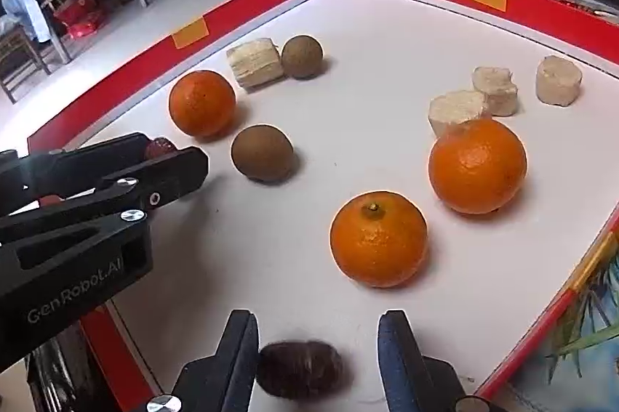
The width across the orange at pixel (379,238) works out to 30 millimetres.
Measured from the camera, the red-rimmed white tray is 251 millimetres away.
The Euclidean distance from the orange at pixel (379,238) to the red-rimmed white tray at pixel (403,32) measures 169 millimetres.
The depth at the orange at pixel (379,238) is 133 millimetres.
